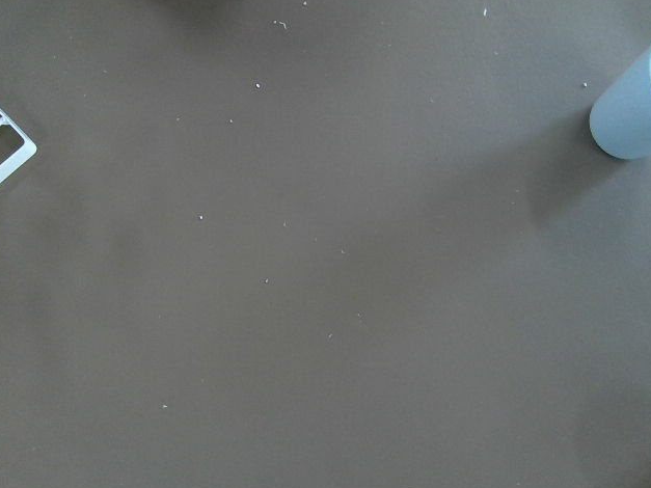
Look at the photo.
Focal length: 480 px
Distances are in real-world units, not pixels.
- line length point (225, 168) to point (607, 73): 32 cm.
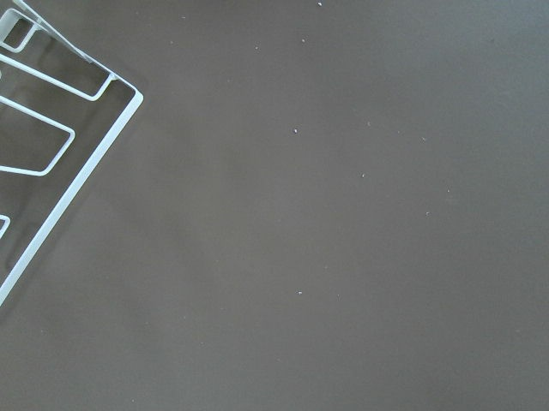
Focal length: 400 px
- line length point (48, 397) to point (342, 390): 24 cm.
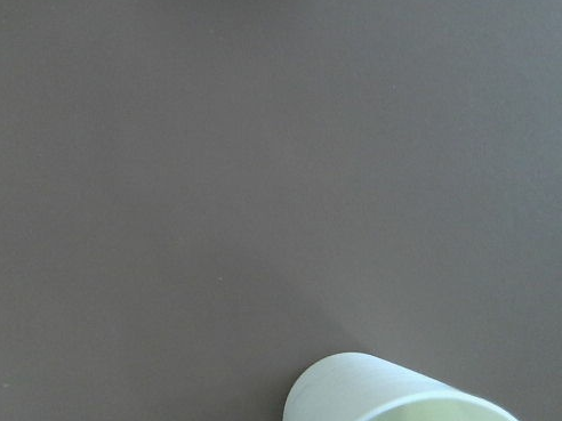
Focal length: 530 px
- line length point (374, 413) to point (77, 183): 14 cm.
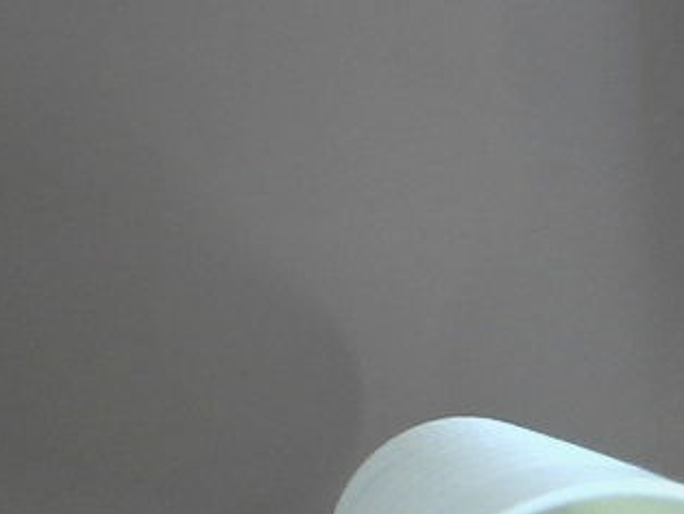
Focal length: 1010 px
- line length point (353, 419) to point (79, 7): 13 cm.
